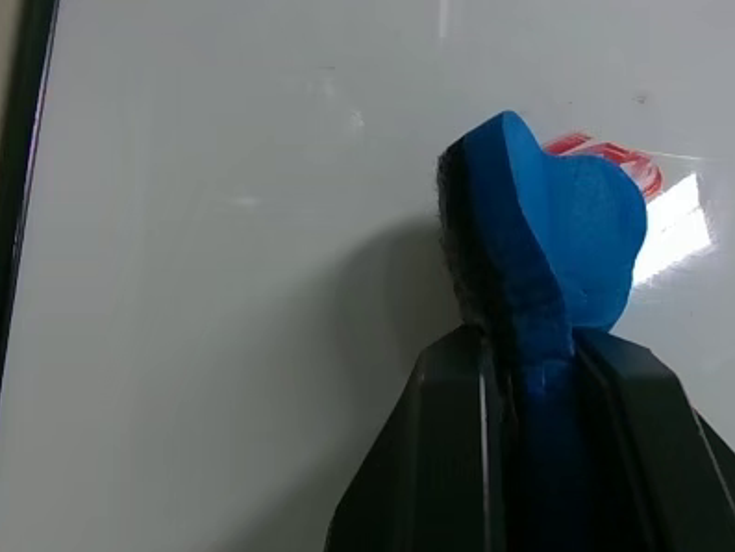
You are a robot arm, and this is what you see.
Check whether the distance from the camera to the eraser @ (543, 245) is below 5.8 centimeters. Nope.
What's the z-distance of point (56, 352) from the camera, in cm? A rough figure will do. Depth: 12 centimeters.
Is the separation between point (565, 269) and the camera under 5 centimeters? Nope.
